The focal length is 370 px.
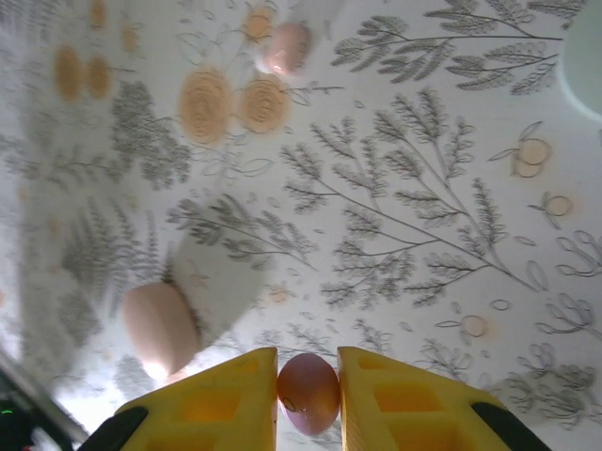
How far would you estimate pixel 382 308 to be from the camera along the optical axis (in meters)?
0.166

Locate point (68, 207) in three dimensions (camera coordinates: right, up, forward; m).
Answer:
(-0.195, 0.015, 0.302)

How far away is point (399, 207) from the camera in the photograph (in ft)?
0.507

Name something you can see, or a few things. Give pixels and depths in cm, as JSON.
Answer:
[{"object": "tiny pink-lilac earbud", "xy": [308, 393], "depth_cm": 8.7}]

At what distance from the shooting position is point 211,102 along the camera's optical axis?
20.1cm

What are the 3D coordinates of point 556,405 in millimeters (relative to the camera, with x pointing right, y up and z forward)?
(94, -67, 134)

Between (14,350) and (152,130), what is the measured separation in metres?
0.365

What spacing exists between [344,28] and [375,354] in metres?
0.134

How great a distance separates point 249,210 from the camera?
19.9cm

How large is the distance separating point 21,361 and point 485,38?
52.5cm

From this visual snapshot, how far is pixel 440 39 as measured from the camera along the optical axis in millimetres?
136

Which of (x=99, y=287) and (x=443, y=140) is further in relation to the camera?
(x=99, y=287)

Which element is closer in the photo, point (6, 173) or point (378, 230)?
point (378, 230)

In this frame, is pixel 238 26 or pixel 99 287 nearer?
pixel 238 26

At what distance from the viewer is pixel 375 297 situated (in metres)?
0.167

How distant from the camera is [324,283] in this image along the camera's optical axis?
0.591ft

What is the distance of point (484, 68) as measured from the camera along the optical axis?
13.0cm

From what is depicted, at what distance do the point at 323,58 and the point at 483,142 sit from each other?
3.05 inches
